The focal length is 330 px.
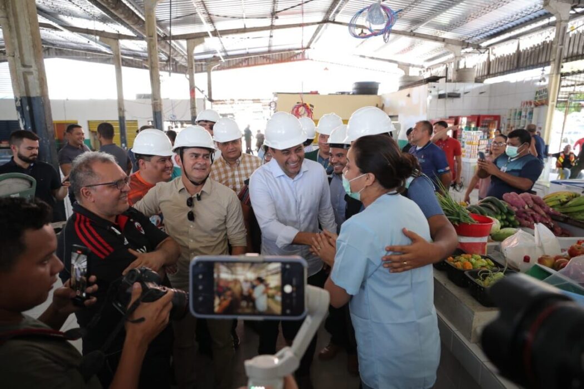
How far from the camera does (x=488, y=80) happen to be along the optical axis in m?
12.7

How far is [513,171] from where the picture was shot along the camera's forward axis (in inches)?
140

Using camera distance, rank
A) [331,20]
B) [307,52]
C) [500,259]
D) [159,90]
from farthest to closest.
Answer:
1. [307,52]
2. [331,20]
3. [159,90]
4. [500,259]

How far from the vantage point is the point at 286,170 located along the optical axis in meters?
2.41

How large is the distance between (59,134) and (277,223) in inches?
577

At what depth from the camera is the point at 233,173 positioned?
3.43 meters

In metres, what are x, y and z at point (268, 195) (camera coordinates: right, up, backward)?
(-0.16, -0.01, -2.32)

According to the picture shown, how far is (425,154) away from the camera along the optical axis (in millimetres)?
4223

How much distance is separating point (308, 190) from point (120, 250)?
1300mm

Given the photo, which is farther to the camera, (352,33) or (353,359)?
(352,33)

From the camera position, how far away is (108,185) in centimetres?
155

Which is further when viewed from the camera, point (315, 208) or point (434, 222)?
point (315, 208)

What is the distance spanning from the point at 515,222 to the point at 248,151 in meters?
13.9

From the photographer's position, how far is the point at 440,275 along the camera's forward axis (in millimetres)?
2096

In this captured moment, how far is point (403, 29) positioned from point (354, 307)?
12.6 meters

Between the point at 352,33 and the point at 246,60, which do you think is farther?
the point at 246,60

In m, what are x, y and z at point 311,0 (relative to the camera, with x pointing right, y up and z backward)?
(0.53, 5.24, -9.02)

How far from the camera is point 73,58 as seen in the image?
49.3 feet

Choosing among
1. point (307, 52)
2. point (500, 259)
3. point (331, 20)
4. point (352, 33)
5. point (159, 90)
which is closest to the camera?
point (500, 259)

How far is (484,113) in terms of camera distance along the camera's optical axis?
10.6 metres

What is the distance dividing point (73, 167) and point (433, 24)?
39.9ft

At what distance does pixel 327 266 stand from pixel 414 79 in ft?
35.1

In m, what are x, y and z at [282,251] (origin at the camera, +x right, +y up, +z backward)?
(-0.07, -0.41, -2.41)
